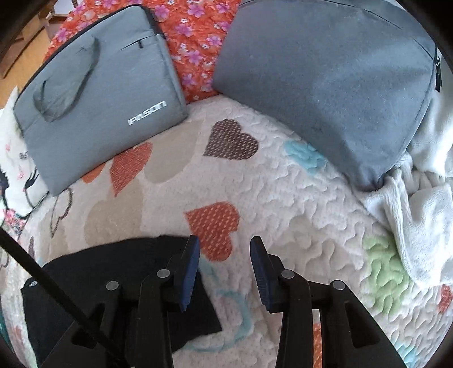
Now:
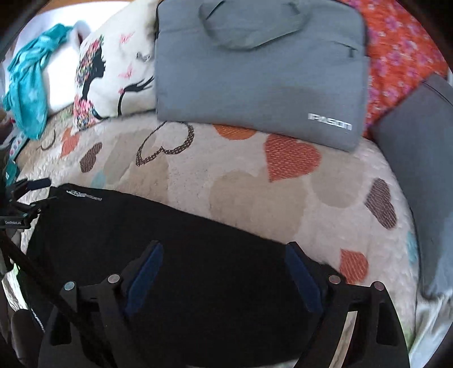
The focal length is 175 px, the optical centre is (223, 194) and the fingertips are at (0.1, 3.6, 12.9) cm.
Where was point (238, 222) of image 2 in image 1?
[102, 240]
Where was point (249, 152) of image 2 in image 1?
[101, 182]
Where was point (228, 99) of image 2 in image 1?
[78, 152]
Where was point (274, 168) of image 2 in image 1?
[117, 183]
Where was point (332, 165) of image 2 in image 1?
[163, 145]
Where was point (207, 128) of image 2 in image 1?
[79, 182]
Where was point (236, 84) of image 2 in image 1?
[76, 139]
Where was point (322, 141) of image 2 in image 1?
[151, 133]
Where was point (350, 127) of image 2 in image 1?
[164, 103]
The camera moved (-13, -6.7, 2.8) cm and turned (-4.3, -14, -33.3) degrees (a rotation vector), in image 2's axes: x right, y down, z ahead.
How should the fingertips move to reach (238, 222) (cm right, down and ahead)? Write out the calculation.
Same point in image 1: (102, 240)
Lens distortion: too large to triangulate
Depth ≈ 18.8 cm
Right of the camera = (x − centre x) × depth / focal length = (238 − 223) × 18.8 / 175 = 1.6 cm
Down from the camera = (y − centre y) × depth / focal length = (222 − 194) × 18.8 / 175 = 3.0 cm
From the fingertips = (right, down, depth) − fingertips = (1.6, 3.0, 18.8) − (0.1, 3.6, 12.9) = (1.5, -0.6, 5.9) cm
Is that point where the fingertips would close? no
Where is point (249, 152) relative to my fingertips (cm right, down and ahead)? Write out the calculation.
Same point in image 1: (101, 182)
Lens distortion: too large to triangulate
Depth ≈ 23.9 cm
Right of the camera ≈ 3.6 cm
Down from the camera ≈ -6.0 cm
From the fingertips = (right, down, depth) − fingertips = (3.6, -6.0, 23.9) − (0.1, 3.6, 12.9) = (3.5, -9.6, 11.0) cm
Is that point where the fingertips would close? no
